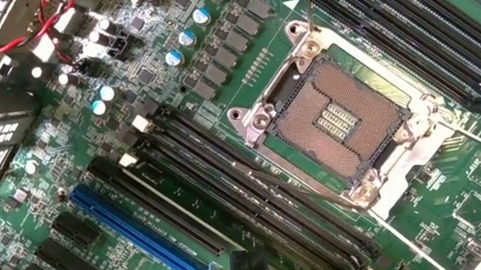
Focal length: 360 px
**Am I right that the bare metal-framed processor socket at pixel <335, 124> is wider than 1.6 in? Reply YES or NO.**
YES.

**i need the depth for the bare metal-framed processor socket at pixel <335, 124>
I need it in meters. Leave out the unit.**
0.198

